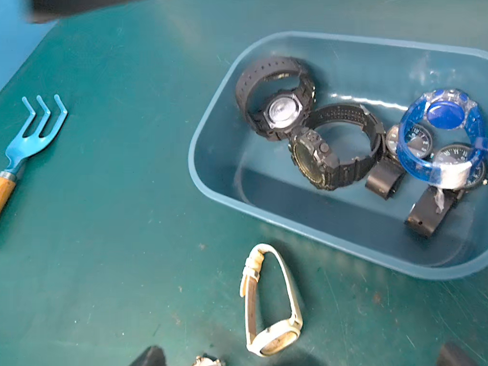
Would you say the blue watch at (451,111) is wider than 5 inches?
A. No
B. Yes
A
